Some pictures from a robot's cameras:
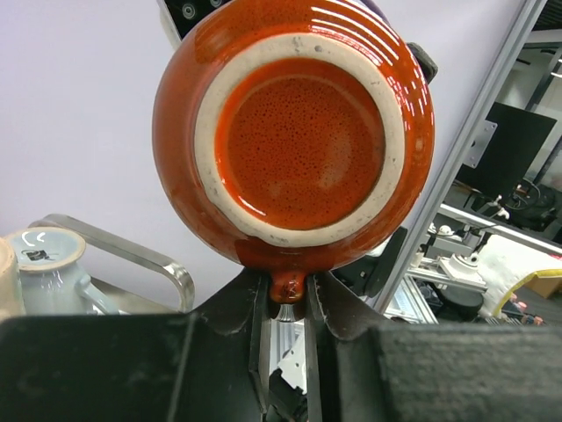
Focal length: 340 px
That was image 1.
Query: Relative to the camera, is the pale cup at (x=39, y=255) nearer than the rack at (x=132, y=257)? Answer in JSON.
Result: {"answer": true}
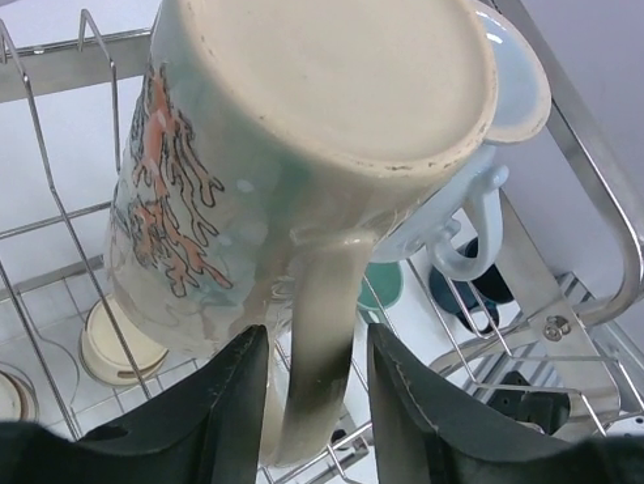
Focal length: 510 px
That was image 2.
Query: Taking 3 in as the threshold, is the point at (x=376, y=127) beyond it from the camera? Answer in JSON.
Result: {"answer": true}
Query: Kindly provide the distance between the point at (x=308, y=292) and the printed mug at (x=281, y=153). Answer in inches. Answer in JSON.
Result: {"answer_in": 1.6}
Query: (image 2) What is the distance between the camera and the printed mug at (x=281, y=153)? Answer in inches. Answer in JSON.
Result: {"answer_in": 3.6}
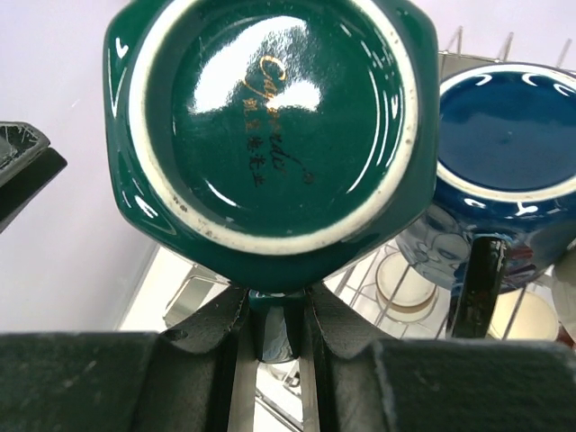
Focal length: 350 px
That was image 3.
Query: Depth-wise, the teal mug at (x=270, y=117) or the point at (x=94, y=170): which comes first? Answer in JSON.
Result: {"answer": "teal mug at (x=270, y=117)"}
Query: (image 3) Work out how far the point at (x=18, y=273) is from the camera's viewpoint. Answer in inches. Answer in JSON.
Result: {"answer_in": 20.4}
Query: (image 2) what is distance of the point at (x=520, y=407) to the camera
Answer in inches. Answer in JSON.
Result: {"answer_in": 21.8}
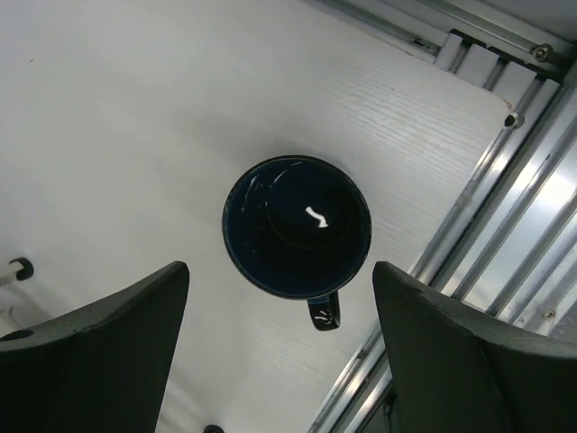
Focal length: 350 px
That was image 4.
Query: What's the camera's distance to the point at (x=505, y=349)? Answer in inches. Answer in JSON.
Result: {"answer_in": 2.4}
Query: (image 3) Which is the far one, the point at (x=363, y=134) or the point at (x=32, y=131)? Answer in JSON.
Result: {"answer": "point at (x=32, y=131)"}
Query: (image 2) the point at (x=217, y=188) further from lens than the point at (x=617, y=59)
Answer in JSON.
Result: {"answer": false}
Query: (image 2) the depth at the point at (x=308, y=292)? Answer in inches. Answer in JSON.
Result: {"answer_in": 4.8}
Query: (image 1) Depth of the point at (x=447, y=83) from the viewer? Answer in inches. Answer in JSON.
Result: {"answer_in": 27.3}
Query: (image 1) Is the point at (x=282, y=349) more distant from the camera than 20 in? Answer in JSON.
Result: {"answer": true}
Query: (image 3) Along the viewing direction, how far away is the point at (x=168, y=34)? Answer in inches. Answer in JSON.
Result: {"answer_in": 3.1}
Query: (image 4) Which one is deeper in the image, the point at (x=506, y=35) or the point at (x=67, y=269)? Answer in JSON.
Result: {"answer": "point at (x=67, y=269)"}
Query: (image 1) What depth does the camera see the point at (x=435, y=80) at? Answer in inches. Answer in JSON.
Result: {"answer_in": 27.1}
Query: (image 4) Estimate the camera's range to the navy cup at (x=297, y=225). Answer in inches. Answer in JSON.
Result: {"answer_in": 11.6}
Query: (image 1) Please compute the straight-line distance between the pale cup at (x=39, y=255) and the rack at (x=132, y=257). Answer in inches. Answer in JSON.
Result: {"answer_in": 3.1}
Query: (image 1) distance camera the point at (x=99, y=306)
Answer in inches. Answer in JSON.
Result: {"answer_in": 12.4}
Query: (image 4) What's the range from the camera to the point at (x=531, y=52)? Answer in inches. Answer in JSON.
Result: {"answer_in": 10.2}
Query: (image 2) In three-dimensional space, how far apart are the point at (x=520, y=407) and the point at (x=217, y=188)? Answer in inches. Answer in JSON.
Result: {"answer_in": 21.3}
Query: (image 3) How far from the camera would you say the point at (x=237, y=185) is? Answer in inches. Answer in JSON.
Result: {"answer_in": 3.3}
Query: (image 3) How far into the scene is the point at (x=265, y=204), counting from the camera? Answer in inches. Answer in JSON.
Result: {"answer_in": 3.3}
